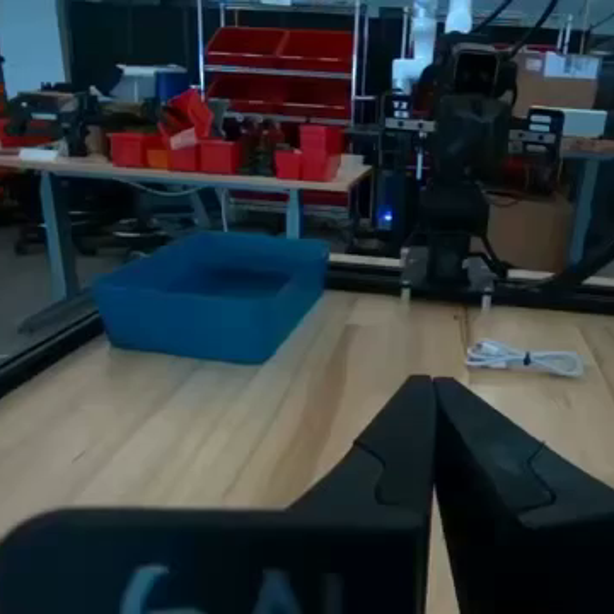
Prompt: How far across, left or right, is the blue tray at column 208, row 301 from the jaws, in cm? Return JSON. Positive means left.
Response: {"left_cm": 17.8}

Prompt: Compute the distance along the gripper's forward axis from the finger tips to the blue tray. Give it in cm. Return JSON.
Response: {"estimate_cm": 38.6}

